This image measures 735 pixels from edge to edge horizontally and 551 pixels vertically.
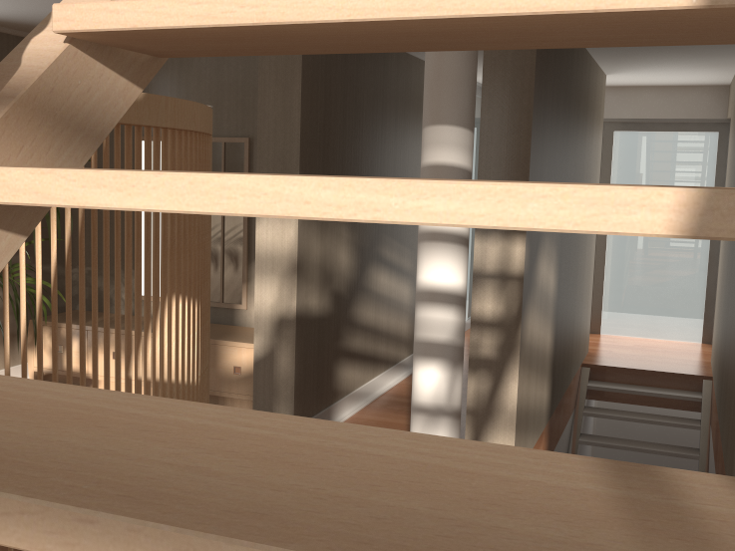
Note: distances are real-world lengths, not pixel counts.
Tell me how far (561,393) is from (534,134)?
2.47 metres

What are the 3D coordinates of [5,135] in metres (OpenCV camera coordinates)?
(-0.36, -0.14, 0.86)

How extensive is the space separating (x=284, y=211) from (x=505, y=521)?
271mm

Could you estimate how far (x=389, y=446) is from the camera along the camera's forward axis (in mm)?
566

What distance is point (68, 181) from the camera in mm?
677

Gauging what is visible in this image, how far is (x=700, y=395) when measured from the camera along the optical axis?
7026 millimetres

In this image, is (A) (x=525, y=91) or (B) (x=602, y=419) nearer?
(A) (x=525, y=91)

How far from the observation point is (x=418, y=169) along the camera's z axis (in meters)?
6.74

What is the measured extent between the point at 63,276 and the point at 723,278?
4.86 metres

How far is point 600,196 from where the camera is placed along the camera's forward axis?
1.79 feet

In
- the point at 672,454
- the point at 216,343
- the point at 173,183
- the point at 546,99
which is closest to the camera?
the point at 173,183

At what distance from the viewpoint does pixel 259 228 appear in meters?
4.77

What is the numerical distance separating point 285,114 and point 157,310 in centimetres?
333

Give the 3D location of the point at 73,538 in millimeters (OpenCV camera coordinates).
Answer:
(-151, 135, 446)

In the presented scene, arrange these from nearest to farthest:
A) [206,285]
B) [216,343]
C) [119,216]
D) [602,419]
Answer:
[119,216] → [206,285] → [216,343] → [602,419]

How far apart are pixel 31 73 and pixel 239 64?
5136 millimetres

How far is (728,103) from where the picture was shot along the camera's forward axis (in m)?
8.18

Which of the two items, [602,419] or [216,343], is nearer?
[216,343]

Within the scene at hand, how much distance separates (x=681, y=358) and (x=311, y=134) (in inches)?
177

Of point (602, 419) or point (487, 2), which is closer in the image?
point (487, 2)

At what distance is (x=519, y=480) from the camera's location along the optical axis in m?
0.51

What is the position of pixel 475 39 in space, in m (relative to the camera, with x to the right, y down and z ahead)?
(0.11, -0.24, 0.90)

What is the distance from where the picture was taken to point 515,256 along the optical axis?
170 inches
